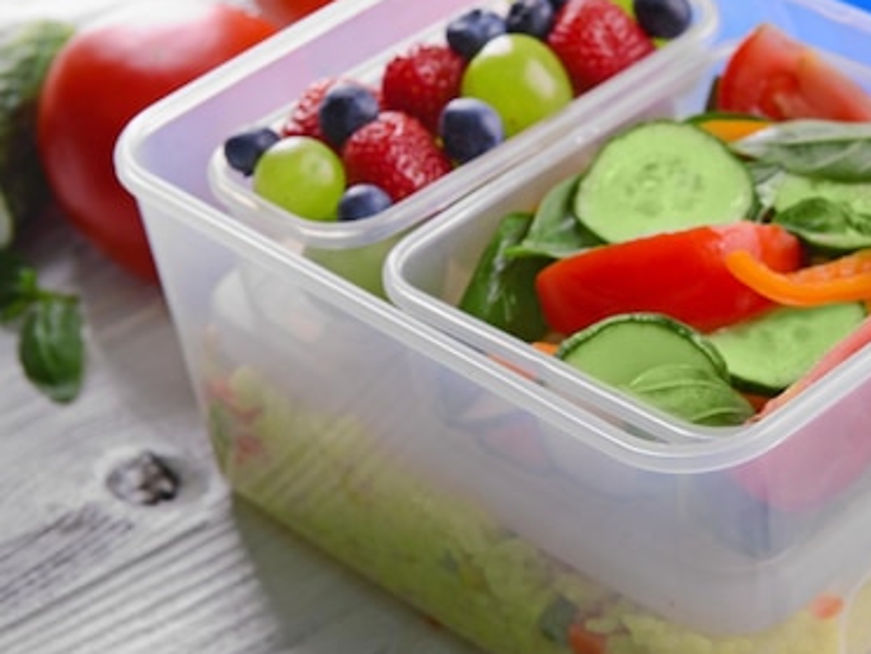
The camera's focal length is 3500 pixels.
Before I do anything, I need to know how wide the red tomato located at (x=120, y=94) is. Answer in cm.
The red tomato located at (x=120, y=94) is approximately 6.4 cm in width.
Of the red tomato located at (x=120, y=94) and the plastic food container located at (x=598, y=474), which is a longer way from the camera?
Checking the red tomato located at (x=120, y=94) against the plastic food container located at (x=598, y=474), the farther from the camera turns out to be the red tomato.
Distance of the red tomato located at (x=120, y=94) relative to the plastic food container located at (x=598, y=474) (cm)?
The plastic food container located at (x=598, y=474) and the red tomato located at (x=120, y=94) are 23.6 cm apart.
